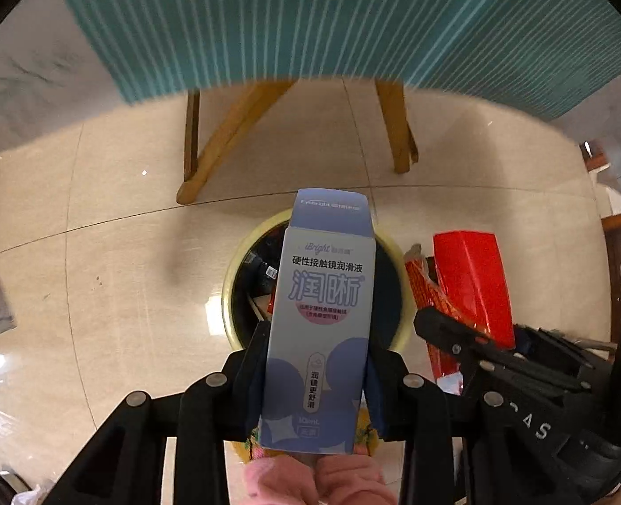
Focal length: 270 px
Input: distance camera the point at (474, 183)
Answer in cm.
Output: 67.4
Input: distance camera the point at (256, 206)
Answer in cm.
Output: 56.0
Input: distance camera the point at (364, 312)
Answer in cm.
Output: 8.8
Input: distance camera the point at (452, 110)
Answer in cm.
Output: 71.0
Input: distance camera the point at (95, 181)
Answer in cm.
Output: 50.6
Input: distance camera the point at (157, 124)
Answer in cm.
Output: 55.3
